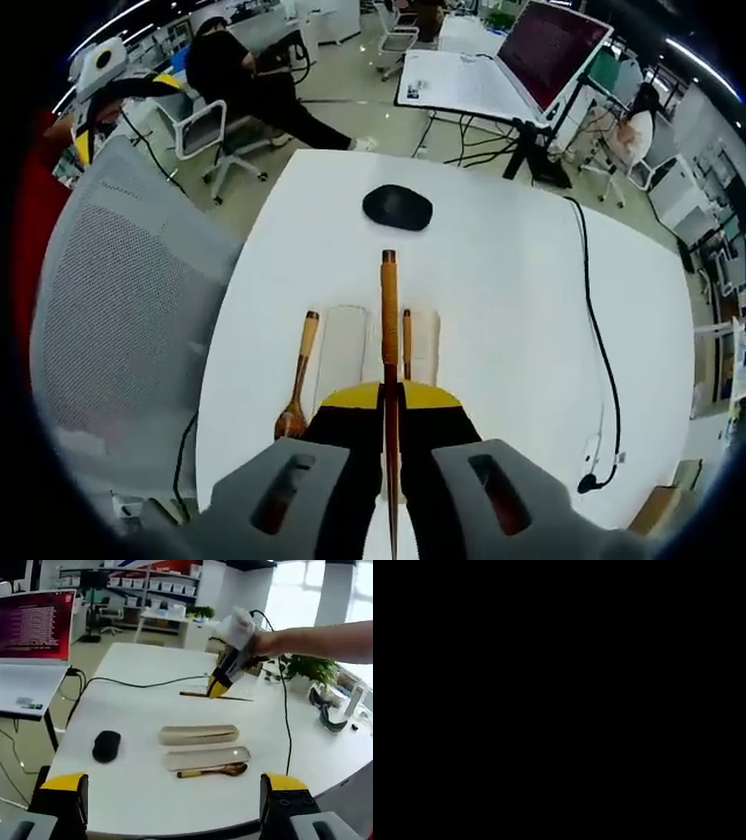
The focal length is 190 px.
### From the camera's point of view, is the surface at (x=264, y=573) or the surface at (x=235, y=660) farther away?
surface at (x=264, y=573)

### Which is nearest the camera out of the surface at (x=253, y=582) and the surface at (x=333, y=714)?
surface at (x=333, y=714)

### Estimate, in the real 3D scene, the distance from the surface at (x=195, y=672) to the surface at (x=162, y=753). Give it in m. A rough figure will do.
0.60

